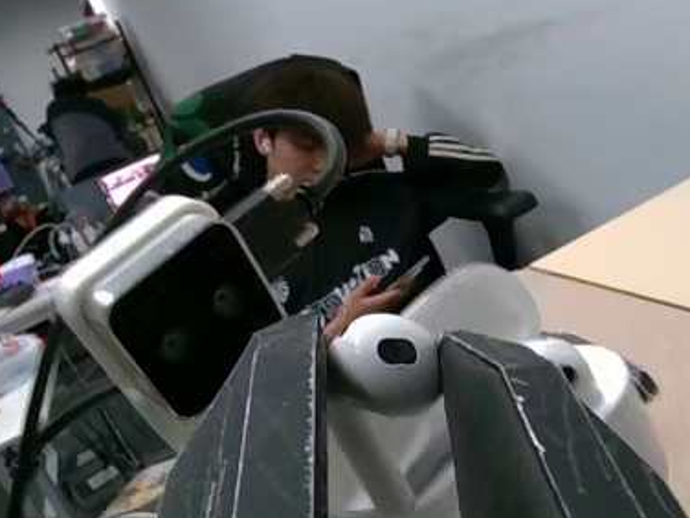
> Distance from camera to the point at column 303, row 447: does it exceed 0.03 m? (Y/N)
Y
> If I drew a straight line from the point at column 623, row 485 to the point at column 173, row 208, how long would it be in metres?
about 0.140 m
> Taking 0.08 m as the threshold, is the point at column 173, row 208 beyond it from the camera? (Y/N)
Y
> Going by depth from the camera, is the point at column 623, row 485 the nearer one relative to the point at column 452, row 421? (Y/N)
Y
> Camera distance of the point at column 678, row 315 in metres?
about 0.548 m
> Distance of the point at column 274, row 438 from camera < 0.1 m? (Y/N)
Y
